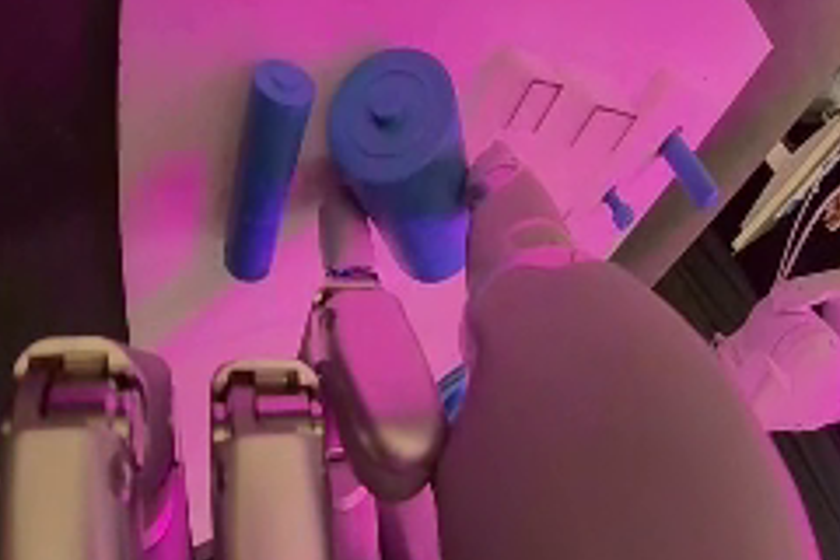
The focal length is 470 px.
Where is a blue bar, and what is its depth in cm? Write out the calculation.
Location: (267, 166)
Edges: (241, 277), (287, 65)
Size in the image = √((287 - 241)² + (277 - 65)²) = 217 px
Physical size ≈ 4.9 cm
Depth = focal length × physical size / size in the image = 470 × 4.9 / 217 = 10.6 cm
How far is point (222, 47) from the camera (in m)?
0.088
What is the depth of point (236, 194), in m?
0.107
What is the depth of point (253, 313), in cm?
16.0
